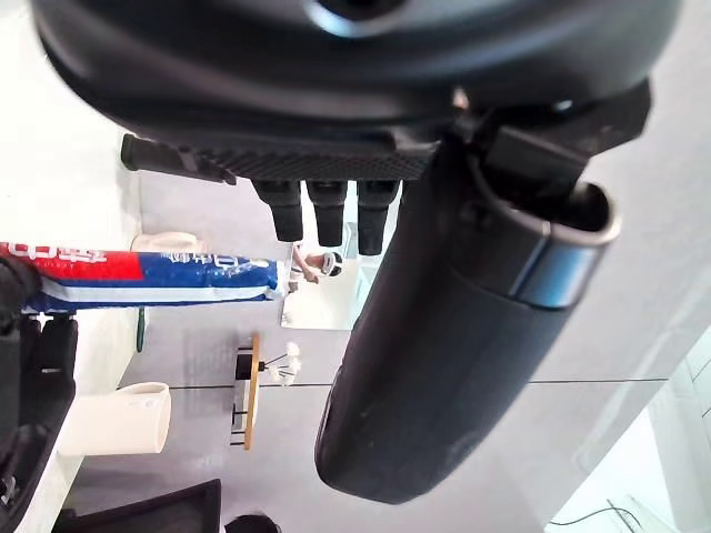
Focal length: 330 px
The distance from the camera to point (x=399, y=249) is 0.07 meters.
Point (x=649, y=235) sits 0.91 meters from the camera.
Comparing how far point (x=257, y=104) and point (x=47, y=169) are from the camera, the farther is point (x=47, y=169).
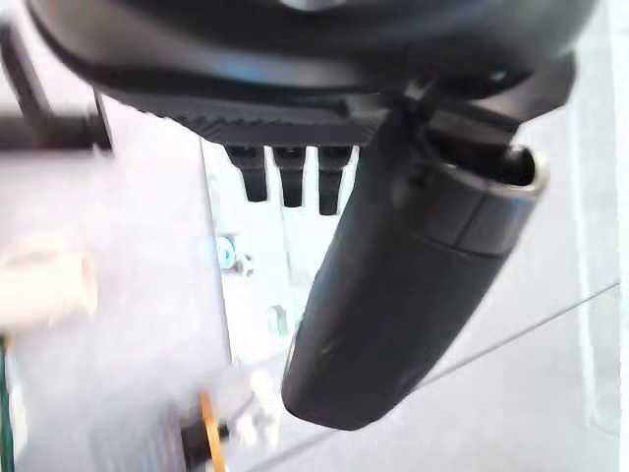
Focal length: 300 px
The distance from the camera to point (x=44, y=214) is 0.40 meters.
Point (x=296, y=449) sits 0.56 meters from the camera.
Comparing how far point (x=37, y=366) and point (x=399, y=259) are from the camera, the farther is point (x=37, y=366).
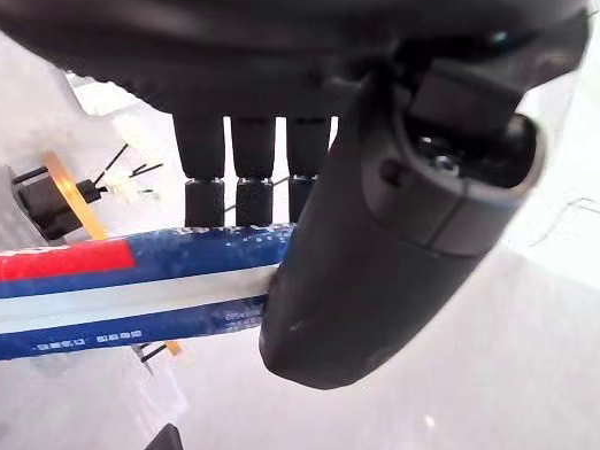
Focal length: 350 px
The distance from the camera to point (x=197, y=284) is 0.10 meters.
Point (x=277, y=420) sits 0.66 meters from the camera.
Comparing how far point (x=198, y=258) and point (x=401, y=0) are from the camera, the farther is point (x=198, y=258).
